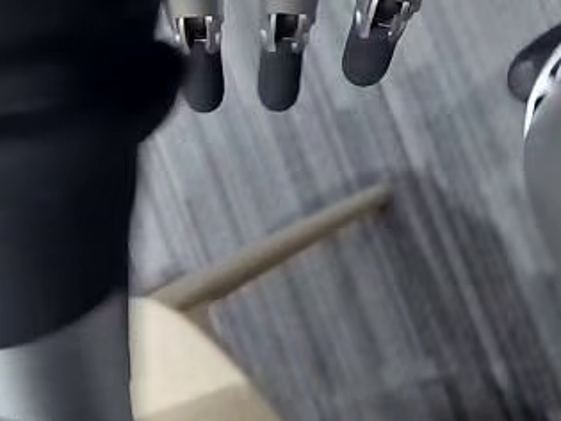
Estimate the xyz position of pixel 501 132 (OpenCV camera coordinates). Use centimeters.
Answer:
(23.2, -8.2, 57.3)

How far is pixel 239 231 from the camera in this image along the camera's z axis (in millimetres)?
768

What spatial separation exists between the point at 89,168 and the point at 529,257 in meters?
0.604

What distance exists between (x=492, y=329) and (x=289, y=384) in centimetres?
29.1

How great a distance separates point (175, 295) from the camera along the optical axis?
41.4 centimetres

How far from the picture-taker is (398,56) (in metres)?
0.610

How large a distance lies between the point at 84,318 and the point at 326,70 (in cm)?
62.8

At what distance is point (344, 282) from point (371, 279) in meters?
0.037

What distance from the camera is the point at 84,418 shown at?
0.215ft

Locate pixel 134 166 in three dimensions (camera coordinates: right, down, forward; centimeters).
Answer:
(-1.6, -0.5, 6.0)

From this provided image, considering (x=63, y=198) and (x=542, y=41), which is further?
(x=542, y=41)

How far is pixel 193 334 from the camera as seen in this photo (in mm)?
369

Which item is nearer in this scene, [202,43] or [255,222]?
[202,43]

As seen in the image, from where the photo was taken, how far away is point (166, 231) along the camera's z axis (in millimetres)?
841

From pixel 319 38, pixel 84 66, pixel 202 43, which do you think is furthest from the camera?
pixel 319 38

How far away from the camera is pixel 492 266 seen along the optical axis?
60.4 cm

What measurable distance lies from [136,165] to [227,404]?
312 mm

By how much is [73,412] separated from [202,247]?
750 millimetres

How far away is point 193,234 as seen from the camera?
2.665 feet

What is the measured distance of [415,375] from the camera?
2.210ft

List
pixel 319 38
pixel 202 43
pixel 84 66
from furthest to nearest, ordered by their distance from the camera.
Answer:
pixel 319 38 → pixel 202 43 → pixel 84 66

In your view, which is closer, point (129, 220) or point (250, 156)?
point (129, 220)

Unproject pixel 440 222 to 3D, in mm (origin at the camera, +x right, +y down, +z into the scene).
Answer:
(181, 12, 624)
